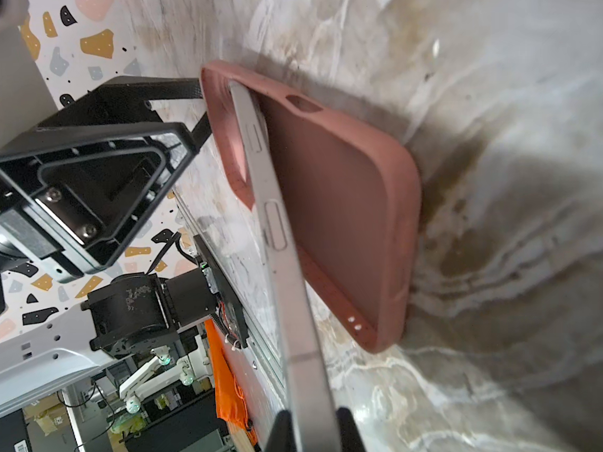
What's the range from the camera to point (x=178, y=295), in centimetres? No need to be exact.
46 centimeters.
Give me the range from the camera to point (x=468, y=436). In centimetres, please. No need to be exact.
10 centimeters.
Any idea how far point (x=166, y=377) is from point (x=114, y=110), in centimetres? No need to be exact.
139 centimeters.
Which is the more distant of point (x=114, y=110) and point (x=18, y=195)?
Point (x=114, y=110).
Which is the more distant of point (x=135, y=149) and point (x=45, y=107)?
Point (x=45, y=107).
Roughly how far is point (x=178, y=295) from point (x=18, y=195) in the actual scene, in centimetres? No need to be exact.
31 centimeters.
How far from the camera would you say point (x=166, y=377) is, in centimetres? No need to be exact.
140 centimeters.
